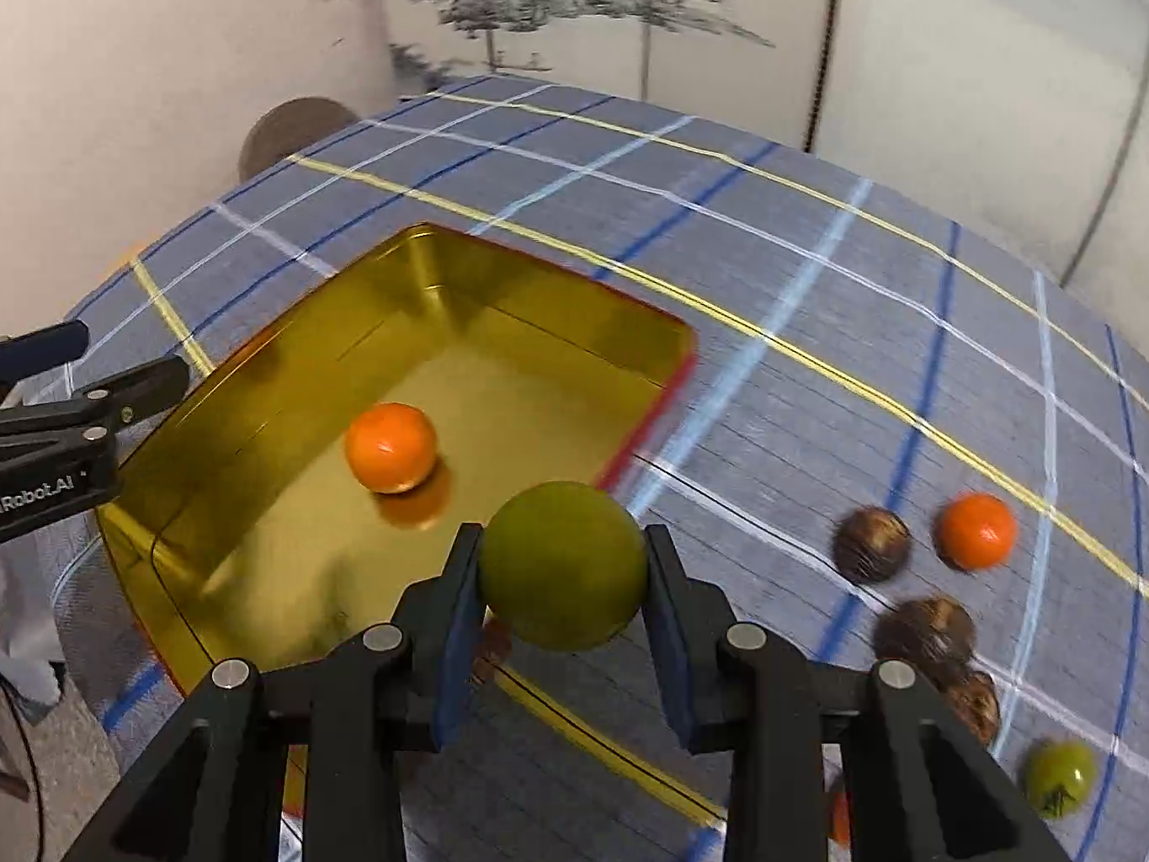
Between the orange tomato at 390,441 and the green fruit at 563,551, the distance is 12.6 centimetres.
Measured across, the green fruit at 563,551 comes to 3.4 centimetres.
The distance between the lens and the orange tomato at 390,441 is 19.9 centimetres.
